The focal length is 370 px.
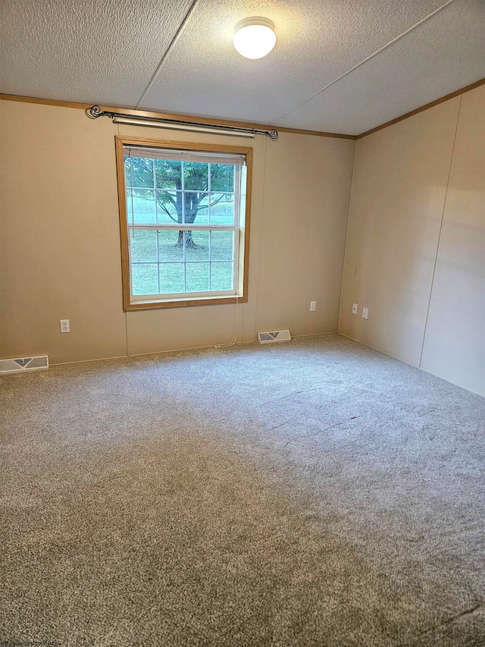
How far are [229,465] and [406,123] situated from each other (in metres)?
3.28

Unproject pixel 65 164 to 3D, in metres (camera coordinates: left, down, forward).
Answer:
(1.46, -1.31, 3.03)

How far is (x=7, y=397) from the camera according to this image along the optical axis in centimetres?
270

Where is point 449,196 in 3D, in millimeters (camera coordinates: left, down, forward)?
(-1684, -1032, 2980)

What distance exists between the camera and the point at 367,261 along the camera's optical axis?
3932mm

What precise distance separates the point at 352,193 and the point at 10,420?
3.82 meters

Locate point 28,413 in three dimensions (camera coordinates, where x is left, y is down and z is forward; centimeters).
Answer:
(145, 61, 247)

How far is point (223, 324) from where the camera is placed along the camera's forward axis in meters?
3.92

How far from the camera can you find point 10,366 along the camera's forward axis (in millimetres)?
3148

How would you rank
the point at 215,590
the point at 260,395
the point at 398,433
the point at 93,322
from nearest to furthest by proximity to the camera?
the point at 215,590, the point at 398,433, the point at 260,395, the point at 93,322

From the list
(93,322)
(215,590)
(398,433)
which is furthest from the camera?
(93,322)

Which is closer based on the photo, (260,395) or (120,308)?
(260,395)

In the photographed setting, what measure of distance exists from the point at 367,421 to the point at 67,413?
2.05 metres

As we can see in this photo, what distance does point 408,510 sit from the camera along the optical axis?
1.71 meters

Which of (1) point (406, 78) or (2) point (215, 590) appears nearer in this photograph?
(2) point (215, 590)

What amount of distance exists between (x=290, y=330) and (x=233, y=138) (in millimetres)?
2091

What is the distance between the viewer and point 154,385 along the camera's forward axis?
2951 mm

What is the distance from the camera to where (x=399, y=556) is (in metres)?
1.46

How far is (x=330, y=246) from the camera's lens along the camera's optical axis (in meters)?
4.16

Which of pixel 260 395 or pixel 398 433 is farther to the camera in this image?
pixel 260 395

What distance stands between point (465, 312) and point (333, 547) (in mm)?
2245

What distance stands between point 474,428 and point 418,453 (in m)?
0.56

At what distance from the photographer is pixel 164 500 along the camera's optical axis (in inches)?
68.2
